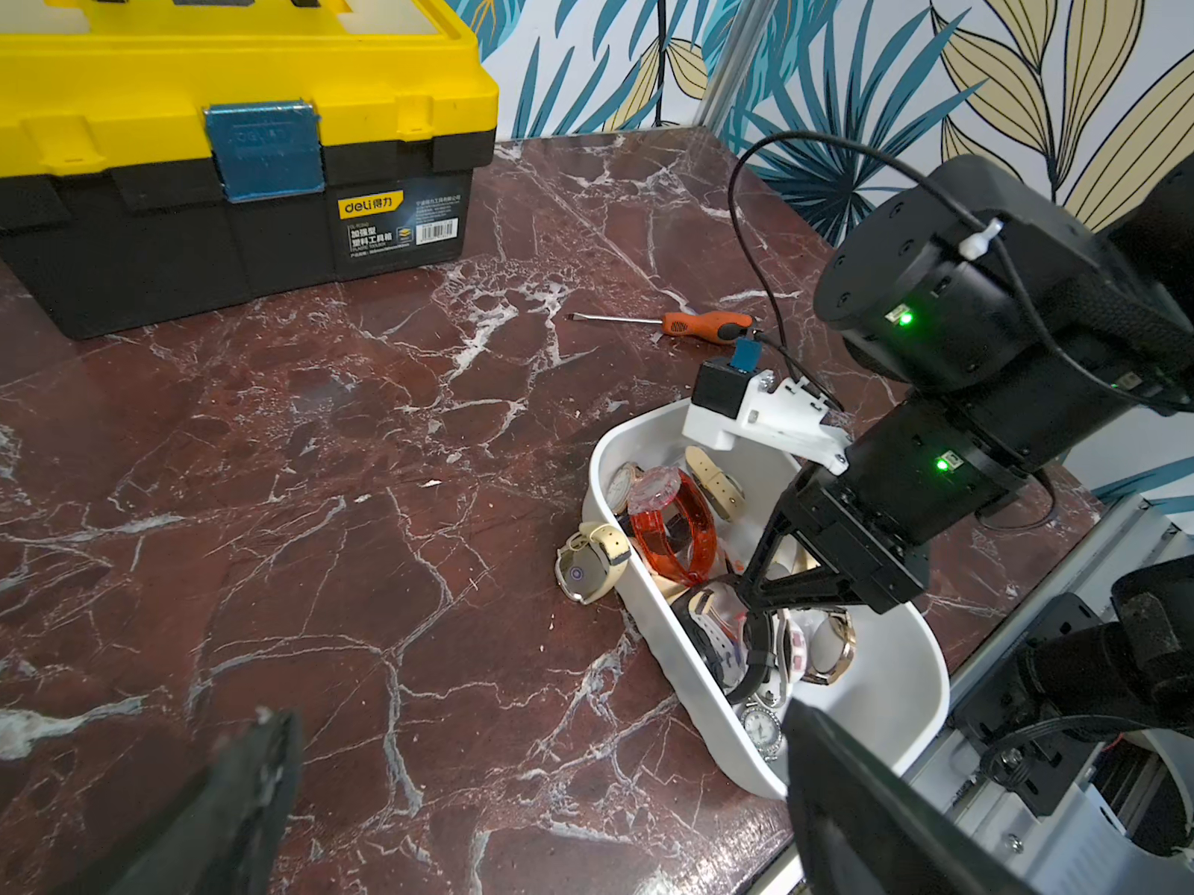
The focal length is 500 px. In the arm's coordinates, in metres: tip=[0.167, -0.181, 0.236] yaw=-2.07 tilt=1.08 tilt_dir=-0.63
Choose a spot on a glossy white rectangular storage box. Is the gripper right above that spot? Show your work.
Glossy white rectangular storage box: pixel (886, 700)
Spot straight below the gripper: (441, 782)
Error right in the picture ~ 0.292 m
Error up in the picture ~ 0.045 m
Picture right, in the arm's axes = (cos(yaw), sin(yaw)) = (cos(-2.07), sin(-2.07)) = (-0.479, -0.878)
Picture up, in the arm's axes = (-sin(yaw), cos(yaw)) = (0.878, -0.479)
Move = error right * picture right + error up * picture up = 0.292 * (-0.479, -0.878) + 0.045 * (0.878, -0.479) = (-0.100, -0.278) m
Target = tip + move = (0.167, -0.181) + (-0.100, -0.278) = (0.067, -0.459) m
Distance to move = sqrt((-0.100)**2 + (-0.278)**2) = 0.295 m
Lined up (within 0.02 m)? 0.295 >= 0.02, so no
